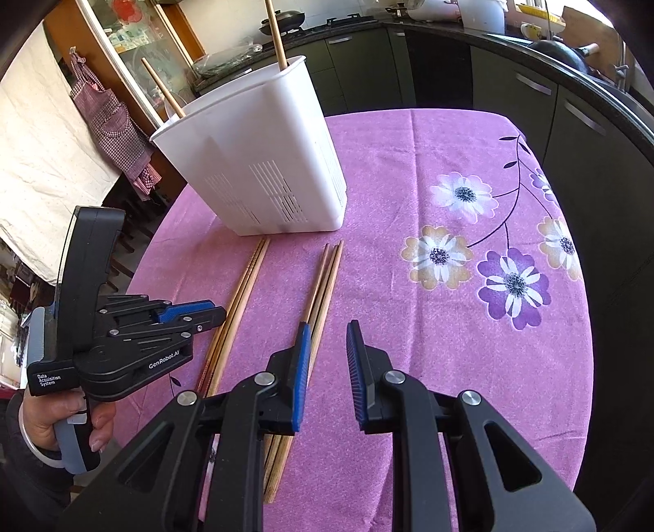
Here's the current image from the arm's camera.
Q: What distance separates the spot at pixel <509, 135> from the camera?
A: 25.1 centimeters.
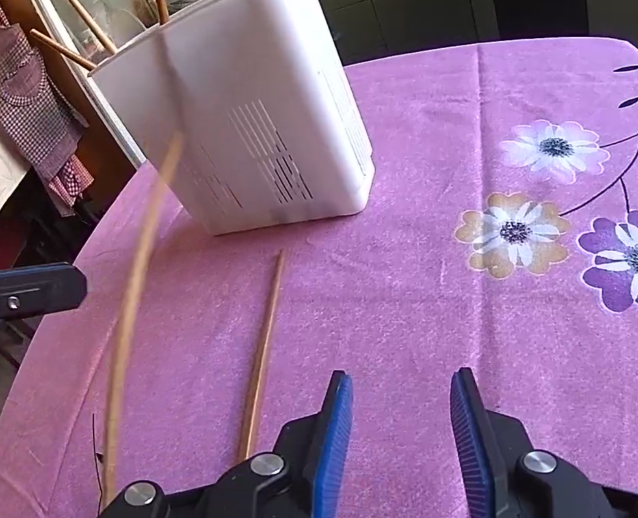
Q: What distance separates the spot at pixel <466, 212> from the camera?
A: 23.4 centimeters.
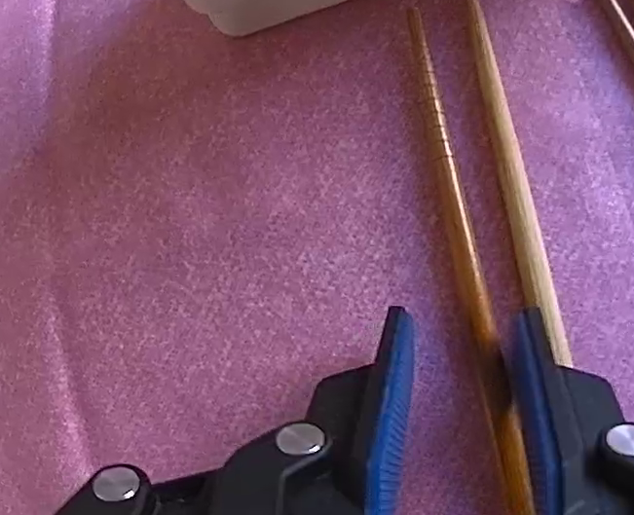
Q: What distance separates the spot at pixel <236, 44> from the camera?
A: 16.0 centimeters.
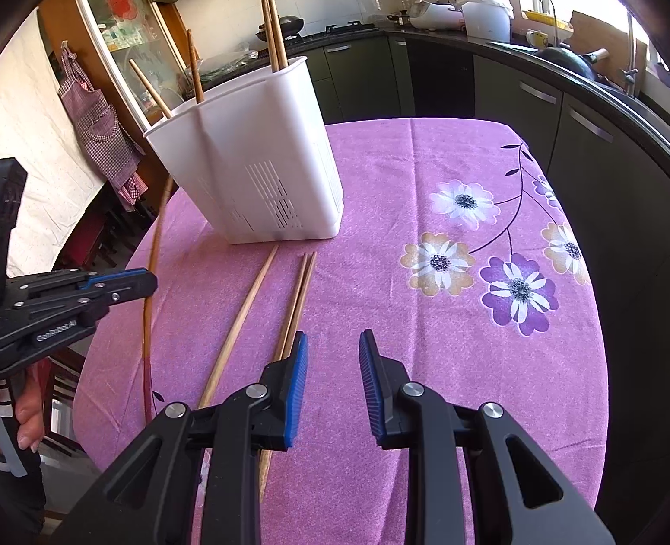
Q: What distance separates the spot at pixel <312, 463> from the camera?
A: 14.3 centimeters.
